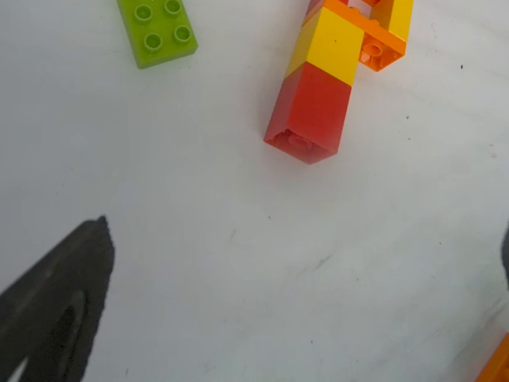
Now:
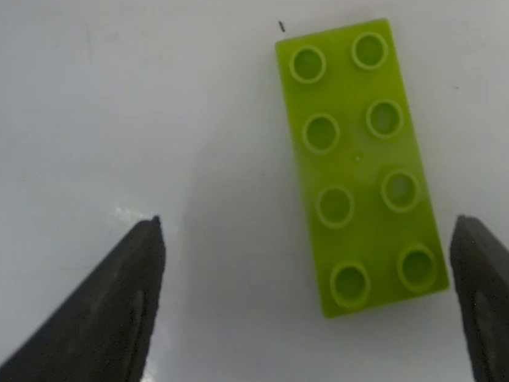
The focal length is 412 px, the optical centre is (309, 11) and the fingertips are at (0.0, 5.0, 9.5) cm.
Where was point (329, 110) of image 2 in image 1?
out of view
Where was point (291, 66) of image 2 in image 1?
out of view
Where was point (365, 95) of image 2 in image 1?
out of view
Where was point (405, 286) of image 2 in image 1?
[178, 40]
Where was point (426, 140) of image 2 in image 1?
out of view
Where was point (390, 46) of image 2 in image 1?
out of view
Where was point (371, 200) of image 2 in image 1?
[160, 10]
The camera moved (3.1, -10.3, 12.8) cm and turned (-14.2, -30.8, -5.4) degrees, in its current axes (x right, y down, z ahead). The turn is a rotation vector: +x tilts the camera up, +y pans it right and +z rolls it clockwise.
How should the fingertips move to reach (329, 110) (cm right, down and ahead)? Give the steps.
Match in image 1: out of view, so can't triangulate
Depth by eye ~ 10.5 cm
Right of the camera = (x - centre x) * depth / focal length = (329 - 309) * 10.5 / 412 = 0.5 cm
Down from the camera = (y - centre y) * depth / focal length = (110 - 11) * 10.5 / 412 = 2.5 cm
From the fingertips = (right, down, depth) - fingertips = (0.5, 2.5, 10.5) - (0.0, 5.0, 9.5) = (0.5, -2.5, 1.0) cm
Between the fingers? no
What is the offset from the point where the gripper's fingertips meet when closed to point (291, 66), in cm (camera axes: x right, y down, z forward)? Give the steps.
Match in image 1: out of view, so can't triangulate
Depth by eye ~ 10.4 cm
Right of the camera = (x - centre x) * depth / focal length = (291 - 309) * 10.4 / 412 = -0.5 cm
Down from the camera = (y - centre y) * depth / focal length = (66 - 11) * 10.4 / 412 = 1.4 cm
From the fingertips = (right, down, depth) - fingertips = (-0.5, 1.4, 10.4) - (0.0, 5.0, 9.5) = (-0.5, -3.6, 0.9) cm
Between the fingers? no
